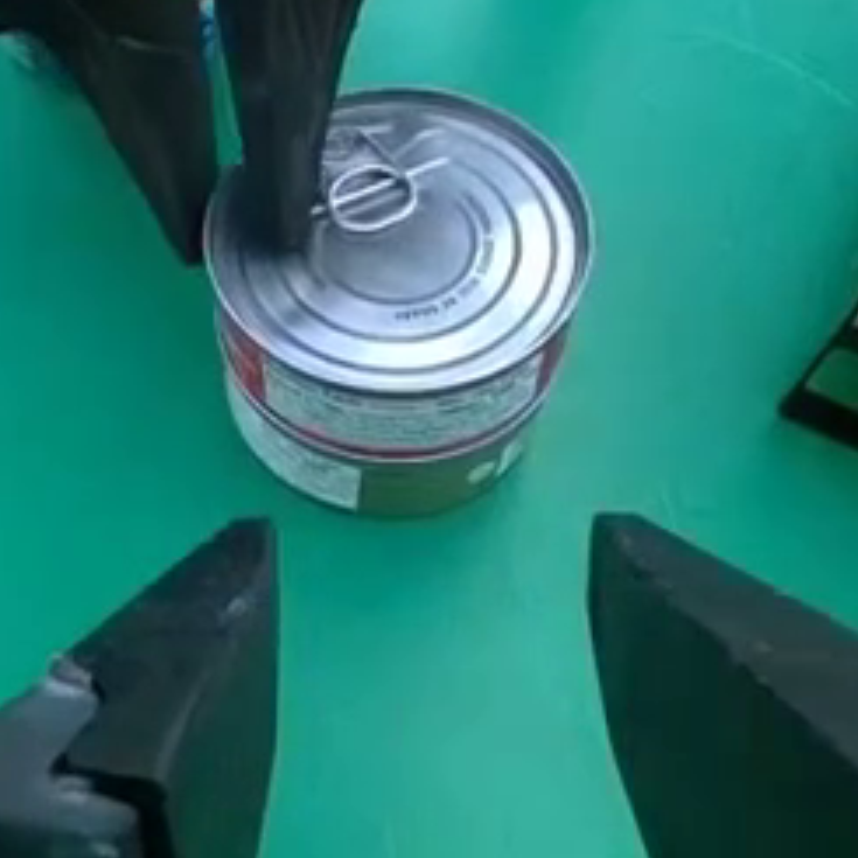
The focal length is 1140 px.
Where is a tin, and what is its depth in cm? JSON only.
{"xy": [390, 327], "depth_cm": 24.0}
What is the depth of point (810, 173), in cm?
35.1
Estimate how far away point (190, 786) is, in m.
0.064
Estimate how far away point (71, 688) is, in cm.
7.0
